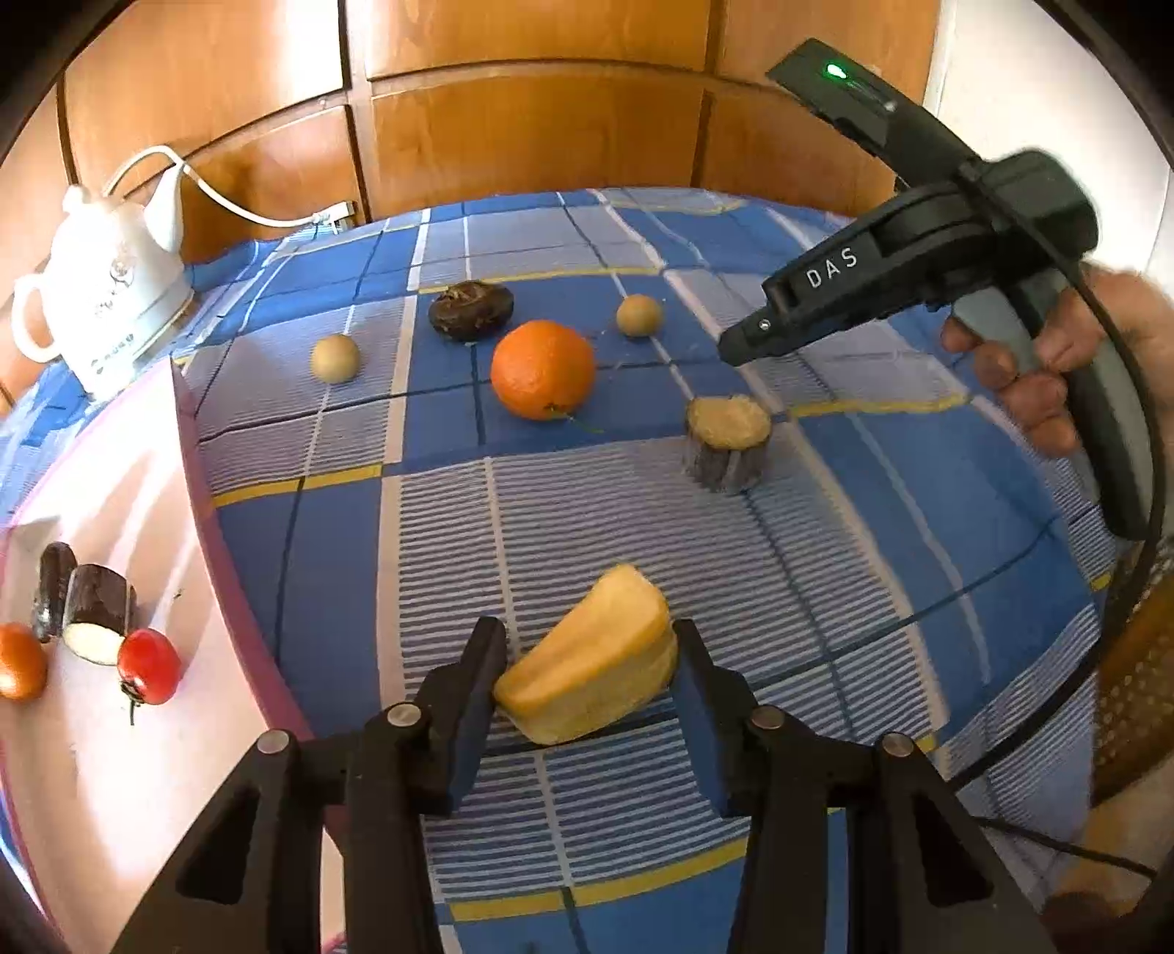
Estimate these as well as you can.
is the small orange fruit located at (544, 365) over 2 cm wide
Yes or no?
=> Yes
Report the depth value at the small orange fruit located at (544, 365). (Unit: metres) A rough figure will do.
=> 0.16
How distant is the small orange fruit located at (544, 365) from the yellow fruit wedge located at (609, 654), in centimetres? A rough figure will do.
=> 11
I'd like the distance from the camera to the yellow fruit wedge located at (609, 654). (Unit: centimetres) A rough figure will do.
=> 9
